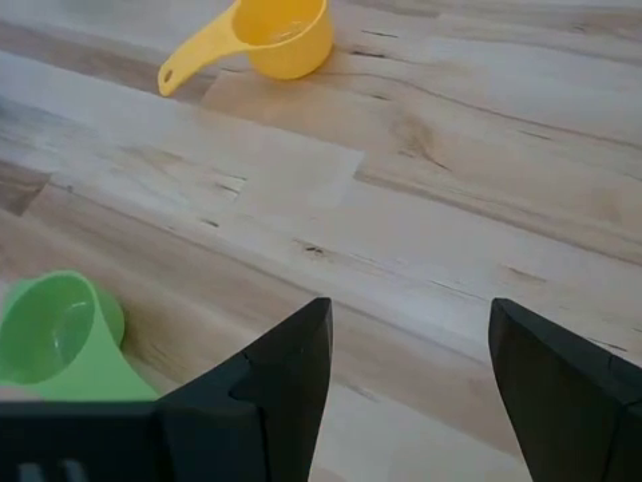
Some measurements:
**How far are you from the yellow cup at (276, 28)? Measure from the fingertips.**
11.6 inches

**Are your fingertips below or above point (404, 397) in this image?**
above

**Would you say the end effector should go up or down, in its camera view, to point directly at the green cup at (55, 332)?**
down

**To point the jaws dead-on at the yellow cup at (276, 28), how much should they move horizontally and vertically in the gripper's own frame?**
left: 3.3 inches, up: 3.7 inches

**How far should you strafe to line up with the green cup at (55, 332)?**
left: 8.2 inches

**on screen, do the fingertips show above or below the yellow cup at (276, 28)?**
below

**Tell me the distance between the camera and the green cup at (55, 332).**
10.5 inches

